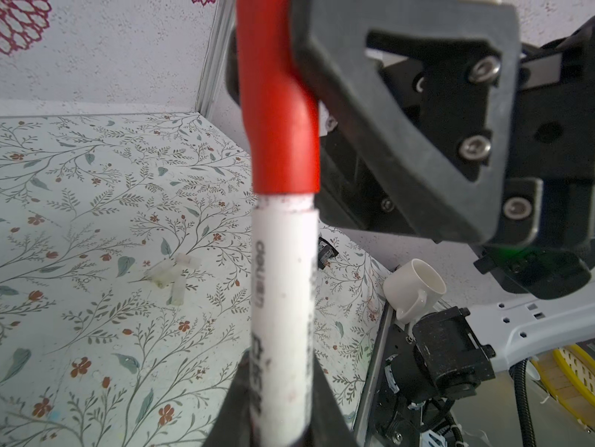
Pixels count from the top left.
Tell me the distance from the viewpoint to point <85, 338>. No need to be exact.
0.26 meters
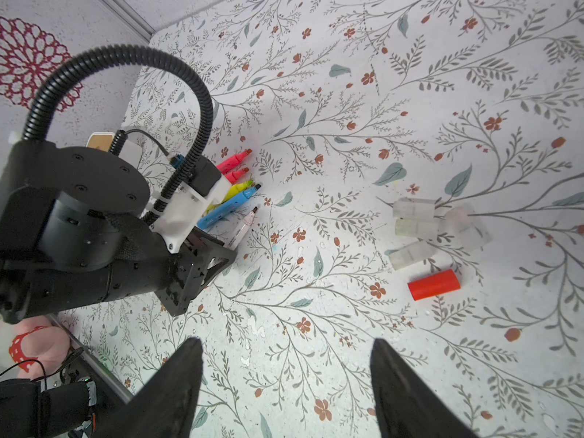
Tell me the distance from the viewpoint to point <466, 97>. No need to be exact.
0.25 meters
